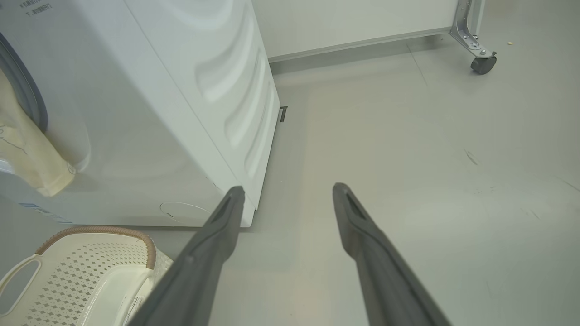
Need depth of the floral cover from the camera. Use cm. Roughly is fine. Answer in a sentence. I'd need a view that shows the floral cover, and this one doesn't.
Between the spot at (126, 40) and the white washing machine located at (181, 91), how far is it? Use cm. Roughly is fine. Tell me briefly. Roughly 8 centimeters in a straight line.
Give the pixel coordinates of the caster. (482, 63)
Report the depth value at the spot at (458, 18). Use cm. Roughly is fine. Tell me briefly. Somewhere near 71 centimeters.
Find the basket. Give the pixel, then the depth in cm. (97, 231), 39 centimeters
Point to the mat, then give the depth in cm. I can't see the mat here.
